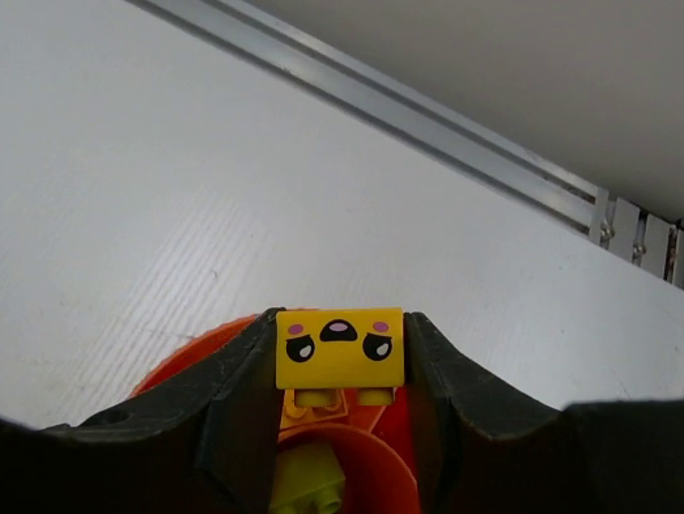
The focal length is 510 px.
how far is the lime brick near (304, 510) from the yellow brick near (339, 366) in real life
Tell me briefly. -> Roughly 8.0 centimeters.
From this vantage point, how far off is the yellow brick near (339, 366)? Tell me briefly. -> Close to 12.3 centimeters.
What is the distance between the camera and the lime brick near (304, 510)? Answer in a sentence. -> It's about 17.4 centimeters away.
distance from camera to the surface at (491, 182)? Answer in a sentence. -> It's about 37.9 centimeters away.
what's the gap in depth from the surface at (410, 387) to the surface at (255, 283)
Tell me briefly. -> Around 17.2 centimeters deeper.
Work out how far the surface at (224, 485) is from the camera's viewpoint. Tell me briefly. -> Roughly 8.2 centimeters.
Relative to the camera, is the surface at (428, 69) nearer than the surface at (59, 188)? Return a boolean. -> False
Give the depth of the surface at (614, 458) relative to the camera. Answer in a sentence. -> It's 3.1 centimeters away.
